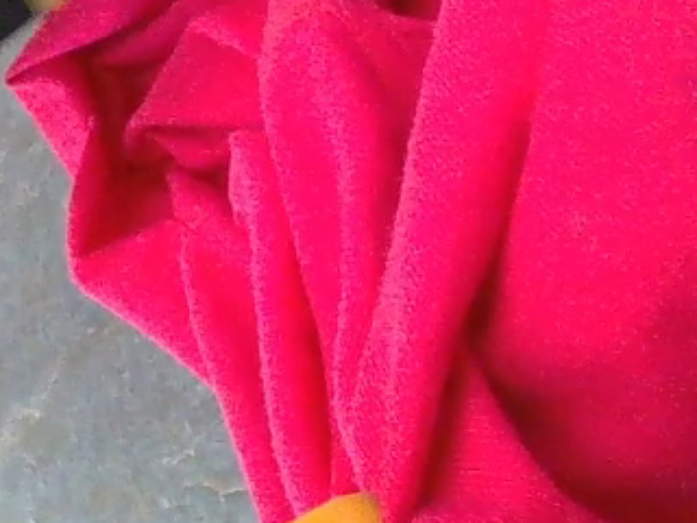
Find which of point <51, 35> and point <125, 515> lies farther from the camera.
point <125, 515>
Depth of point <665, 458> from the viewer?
87mm
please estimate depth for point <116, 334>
469mm
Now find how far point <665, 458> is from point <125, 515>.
420mm
